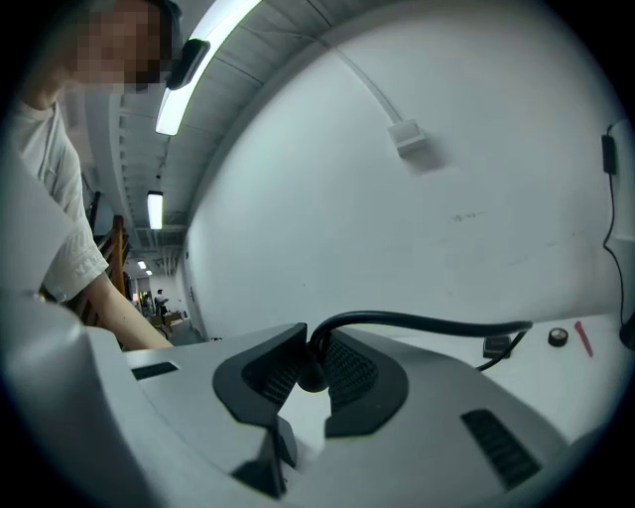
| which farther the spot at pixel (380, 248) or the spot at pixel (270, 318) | the spot at pixel (270, 318) |
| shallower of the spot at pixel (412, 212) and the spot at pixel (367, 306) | the spot at pixel (412, 212) |
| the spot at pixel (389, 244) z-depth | 16.1 in |
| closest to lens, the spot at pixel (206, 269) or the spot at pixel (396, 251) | the spot at pixel (396, 251) |
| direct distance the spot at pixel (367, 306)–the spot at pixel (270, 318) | 22.8 in |
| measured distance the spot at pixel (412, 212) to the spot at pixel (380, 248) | 5.3 in |
